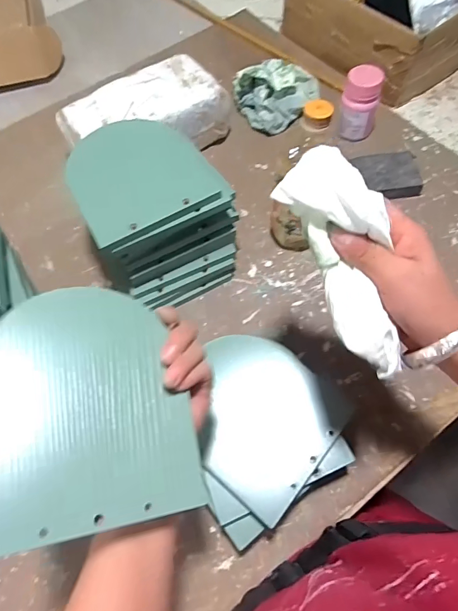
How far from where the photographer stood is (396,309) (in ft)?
0.916

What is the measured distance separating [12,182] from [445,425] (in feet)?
2.388

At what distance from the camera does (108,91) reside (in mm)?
598

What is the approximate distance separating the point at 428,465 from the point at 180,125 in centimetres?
117.2

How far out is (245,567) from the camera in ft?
1.323

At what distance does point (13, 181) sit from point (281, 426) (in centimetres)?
58.6

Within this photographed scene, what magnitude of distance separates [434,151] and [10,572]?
810mm

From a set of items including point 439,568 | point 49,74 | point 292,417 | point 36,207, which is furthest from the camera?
point 49,74

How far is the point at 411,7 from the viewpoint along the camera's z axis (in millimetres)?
706

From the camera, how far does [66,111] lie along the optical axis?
0.585m

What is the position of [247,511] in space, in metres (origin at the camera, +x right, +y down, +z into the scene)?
(0.018, 0.198, 0.380)

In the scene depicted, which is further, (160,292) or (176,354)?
(160,292)

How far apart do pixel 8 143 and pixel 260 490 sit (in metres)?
0.704

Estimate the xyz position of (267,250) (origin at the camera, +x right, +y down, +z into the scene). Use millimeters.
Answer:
(56, -80, 578)

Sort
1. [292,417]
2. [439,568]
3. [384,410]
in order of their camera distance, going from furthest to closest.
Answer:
1. [384,410]
2. [292,417]
3. [439,568]

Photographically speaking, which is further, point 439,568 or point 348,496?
point 348,496

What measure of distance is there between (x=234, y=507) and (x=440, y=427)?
25.8 centimetres

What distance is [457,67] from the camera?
0.761 meters

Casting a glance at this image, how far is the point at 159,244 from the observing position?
1.535ft

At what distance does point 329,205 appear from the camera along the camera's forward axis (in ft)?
0.880

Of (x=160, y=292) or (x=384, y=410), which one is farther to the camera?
(x=160, y=292)

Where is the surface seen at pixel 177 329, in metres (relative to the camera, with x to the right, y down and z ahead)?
(-0.042, 0.020, 0.326)

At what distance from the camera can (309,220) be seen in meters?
0.284
